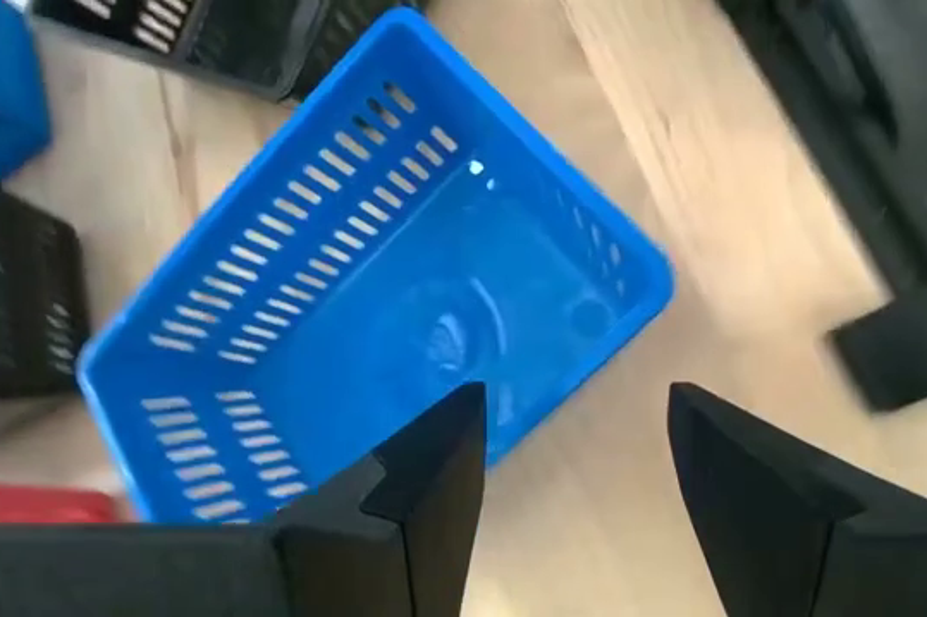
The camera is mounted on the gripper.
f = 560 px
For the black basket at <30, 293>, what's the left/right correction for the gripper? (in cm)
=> left: 22.1 centimetres
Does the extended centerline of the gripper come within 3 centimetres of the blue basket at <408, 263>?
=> no
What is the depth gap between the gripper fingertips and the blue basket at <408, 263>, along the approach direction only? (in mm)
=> 105 millimetres
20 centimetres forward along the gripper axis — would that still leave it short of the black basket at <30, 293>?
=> no
